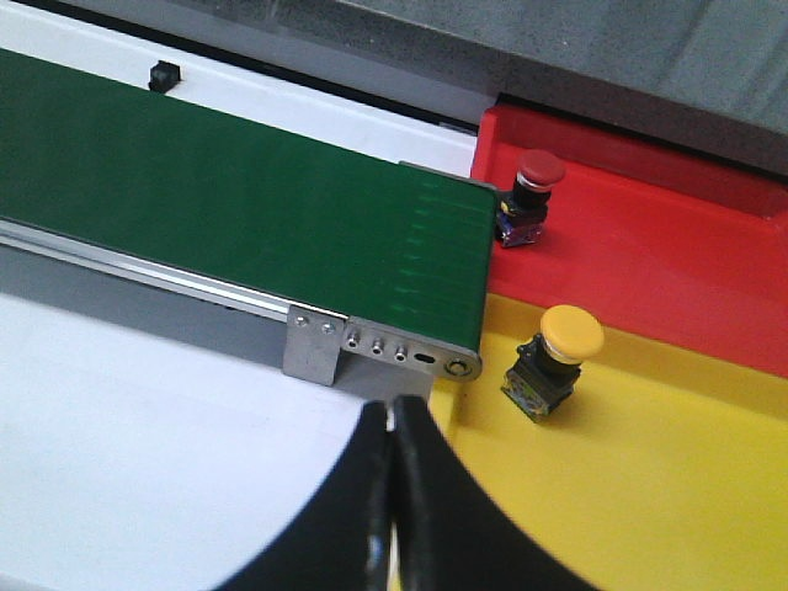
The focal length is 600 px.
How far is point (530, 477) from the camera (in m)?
0.37
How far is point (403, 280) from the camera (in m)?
0.37
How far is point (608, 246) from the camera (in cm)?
52.9
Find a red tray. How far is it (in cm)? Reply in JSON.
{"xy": [663, 240], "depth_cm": 54.8}
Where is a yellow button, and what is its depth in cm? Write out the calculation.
Location: (573, 333)
Edge pixels: (563, 305), (582, 361)
Size in pixels = sqrt((582 - 563)^2 + (361 - 305)^2) = 59 px
Actual size: about 3.7 cm
Depth = focal length * actual size / size in pixels = 600 * 3.7 / 59 = 37.6 cm
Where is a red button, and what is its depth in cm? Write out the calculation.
Location: (539, 166)
Edge pixels: (521, 158), (562, 178)
Size in pixels = sqrt((562 - 521)^2 + (178 - 158)^2) = 46 px
Actual size: about 3.4 cm
Depth = focal length * actual size / size in pixels = 600 * 3.4 / 46 = 44.3 cm
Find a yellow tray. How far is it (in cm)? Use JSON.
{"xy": [649, 483], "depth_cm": 38.3}
